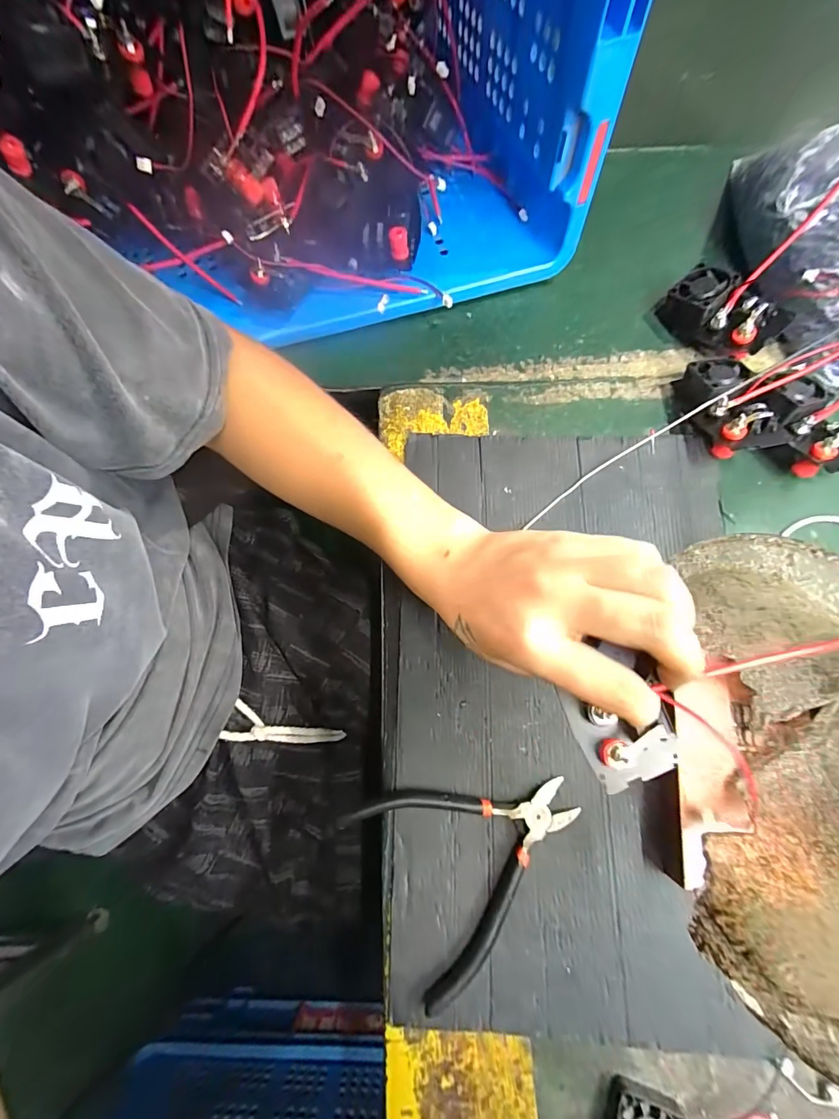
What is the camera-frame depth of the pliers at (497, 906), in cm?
27.8
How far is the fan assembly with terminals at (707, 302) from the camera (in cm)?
37.0
